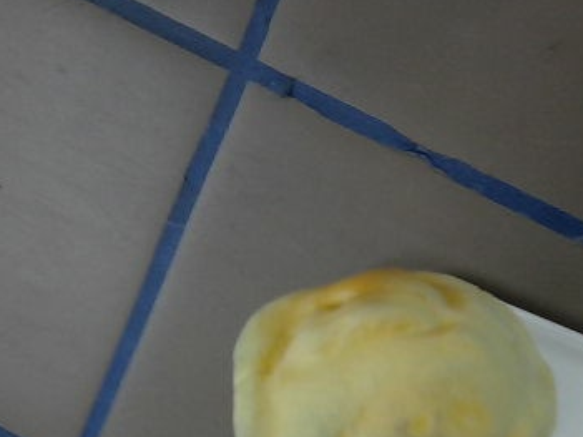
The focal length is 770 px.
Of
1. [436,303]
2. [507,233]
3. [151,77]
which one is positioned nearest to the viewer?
[436,303]

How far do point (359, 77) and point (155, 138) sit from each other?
0.339ft

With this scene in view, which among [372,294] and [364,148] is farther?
[364,148]

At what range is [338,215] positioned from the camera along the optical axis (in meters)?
0.368

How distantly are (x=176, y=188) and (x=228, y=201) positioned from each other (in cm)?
2.7

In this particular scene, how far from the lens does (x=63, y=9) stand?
385 millimetres

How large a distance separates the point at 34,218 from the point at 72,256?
2.7 cm

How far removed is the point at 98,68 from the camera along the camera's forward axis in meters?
0.385

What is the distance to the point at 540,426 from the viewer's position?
15.0 centimetres

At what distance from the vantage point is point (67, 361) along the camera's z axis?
41.1 cm

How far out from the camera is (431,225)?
1.177 feet

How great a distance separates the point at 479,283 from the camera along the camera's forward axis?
35.7cm

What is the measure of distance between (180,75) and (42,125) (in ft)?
0.249

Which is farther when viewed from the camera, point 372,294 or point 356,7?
point 356,7

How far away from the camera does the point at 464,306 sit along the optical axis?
157 mm

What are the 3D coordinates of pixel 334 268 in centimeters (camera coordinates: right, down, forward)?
(2.1, 2.4, 37.2)

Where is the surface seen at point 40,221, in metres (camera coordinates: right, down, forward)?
(-0.127, 0.002, 0.403)

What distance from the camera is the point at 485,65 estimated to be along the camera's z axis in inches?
13.55

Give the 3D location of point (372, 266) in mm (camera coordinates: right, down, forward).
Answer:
(39, 23, 368)

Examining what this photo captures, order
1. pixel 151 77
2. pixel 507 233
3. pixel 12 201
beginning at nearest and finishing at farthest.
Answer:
pixel 507 233, pixel 151 77, pixel 12 201

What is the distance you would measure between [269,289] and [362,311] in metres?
0.230

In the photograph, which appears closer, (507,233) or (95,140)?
(507,233)

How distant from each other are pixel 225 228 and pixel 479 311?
0.236 metres
